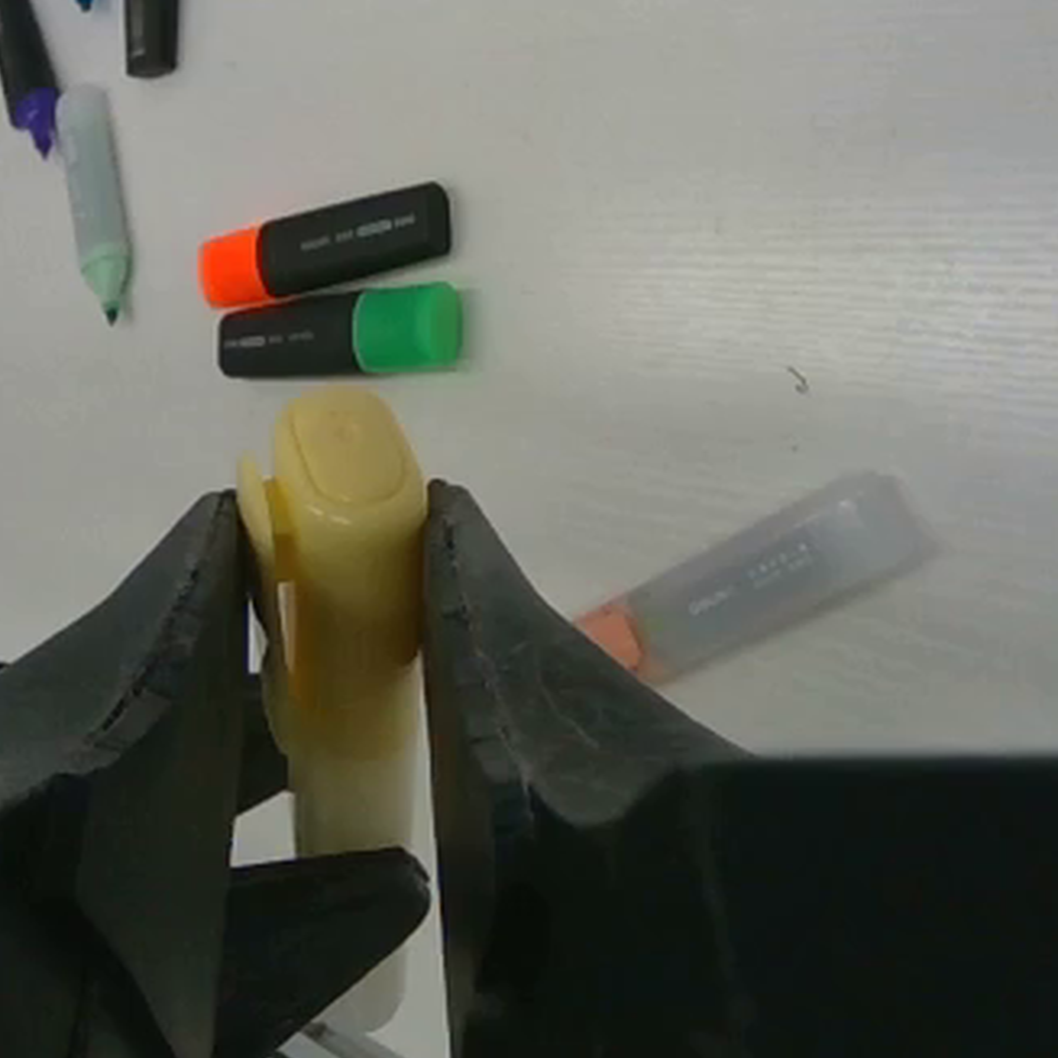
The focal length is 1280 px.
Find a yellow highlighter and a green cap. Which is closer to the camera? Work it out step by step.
Yellow highlighter: at (338, 509), depth ≈ 13.0 cm
Green cap: at (402, 328), depth ≈ 38.7 cm
Compare the depths: 13.0 < 38.7
Closer to the camera: yellow highlighter
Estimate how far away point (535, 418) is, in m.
0.369
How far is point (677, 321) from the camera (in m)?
0.339
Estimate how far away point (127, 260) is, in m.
0.508
